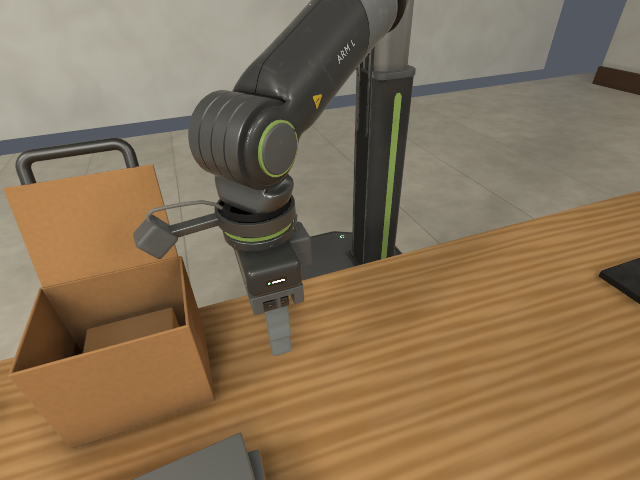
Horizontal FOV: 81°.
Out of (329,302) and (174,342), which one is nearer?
(174,342)

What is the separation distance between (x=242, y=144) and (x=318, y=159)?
8.329ft

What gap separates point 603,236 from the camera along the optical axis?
62.2 centimetres

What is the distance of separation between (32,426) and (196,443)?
17.7 cm

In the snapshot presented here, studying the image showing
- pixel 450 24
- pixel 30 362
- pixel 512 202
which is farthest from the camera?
pixel 450 24

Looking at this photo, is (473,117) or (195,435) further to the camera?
(473,117)

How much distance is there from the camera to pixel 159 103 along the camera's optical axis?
352.8cm

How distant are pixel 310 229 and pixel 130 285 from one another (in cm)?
160.0

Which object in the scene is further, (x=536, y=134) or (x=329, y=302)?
(x=536, y=134)

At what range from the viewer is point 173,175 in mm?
2589

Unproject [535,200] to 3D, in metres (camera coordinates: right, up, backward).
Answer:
(1.258, 0.231, -2.178)

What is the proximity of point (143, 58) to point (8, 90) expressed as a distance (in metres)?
1.103

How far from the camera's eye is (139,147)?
3.032 meters

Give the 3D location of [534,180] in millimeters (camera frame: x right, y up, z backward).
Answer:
(1368, 380, -2379)

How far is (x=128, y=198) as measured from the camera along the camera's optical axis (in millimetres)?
383

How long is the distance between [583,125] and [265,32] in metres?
2.935

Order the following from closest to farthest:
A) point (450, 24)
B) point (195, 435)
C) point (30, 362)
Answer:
point (30, 362) → point (195, 435) → point (450, 24)

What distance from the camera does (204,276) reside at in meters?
1.713

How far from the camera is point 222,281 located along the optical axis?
5.516 feet

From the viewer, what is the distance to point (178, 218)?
6.982ft

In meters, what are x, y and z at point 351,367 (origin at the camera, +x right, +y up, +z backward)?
(0.036, -0.147, -0.431)

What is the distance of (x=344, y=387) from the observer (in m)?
0.411

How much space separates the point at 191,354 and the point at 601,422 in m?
0.409
